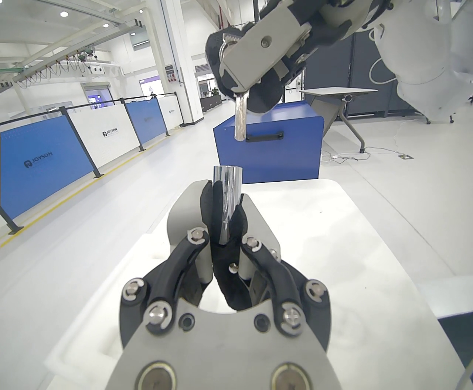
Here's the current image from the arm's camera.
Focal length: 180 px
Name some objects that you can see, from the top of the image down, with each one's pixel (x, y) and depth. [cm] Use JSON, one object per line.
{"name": "white barrier panel", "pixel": [169, 105], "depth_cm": 525.2}
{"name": "blue barrier panel", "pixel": [146, 116], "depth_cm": 435.6}
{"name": "white barrier panel", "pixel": [107, 133], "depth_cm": 331.9}
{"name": "blue box", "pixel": [284, 143], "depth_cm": 65.4}

